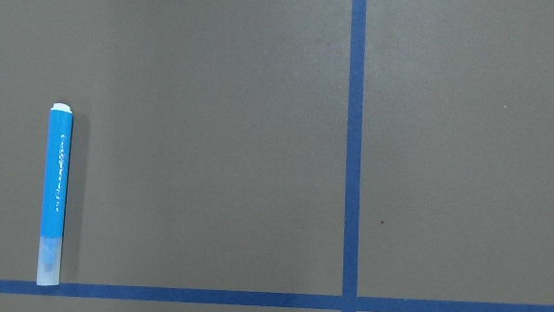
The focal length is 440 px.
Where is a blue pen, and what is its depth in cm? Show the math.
Position in the image: (61, 115)
Opposite edges: (47, 284), (62, 103)
Size in pixels = sqrt((62 - 47)^2 + (284 - 103)^2) = 182 px
True size ≈ 13.4 cm
Distance = focal length * true size / size in pixels = 440 * 13.4 / 182 = 32.4 cm
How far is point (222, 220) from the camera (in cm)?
31.9
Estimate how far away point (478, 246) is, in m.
0.30
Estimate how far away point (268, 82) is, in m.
0.32
